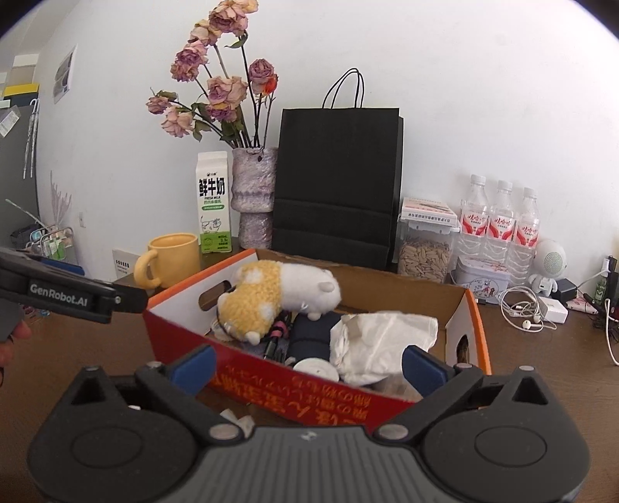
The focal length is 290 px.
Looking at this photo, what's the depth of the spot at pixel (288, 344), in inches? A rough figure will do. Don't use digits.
twelve inches
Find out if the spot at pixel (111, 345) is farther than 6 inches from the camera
yes
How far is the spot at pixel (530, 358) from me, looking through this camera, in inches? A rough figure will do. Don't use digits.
twelve inches
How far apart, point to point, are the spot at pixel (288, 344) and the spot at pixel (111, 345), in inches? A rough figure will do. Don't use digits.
nine inches
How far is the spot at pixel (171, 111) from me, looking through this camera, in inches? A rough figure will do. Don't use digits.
nineteen inches
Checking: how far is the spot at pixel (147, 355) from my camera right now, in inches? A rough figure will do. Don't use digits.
twelve inches
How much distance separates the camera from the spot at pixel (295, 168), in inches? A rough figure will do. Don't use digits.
twenty-two inches
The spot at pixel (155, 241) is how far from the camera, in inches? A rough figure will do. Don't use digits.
nineteen inches
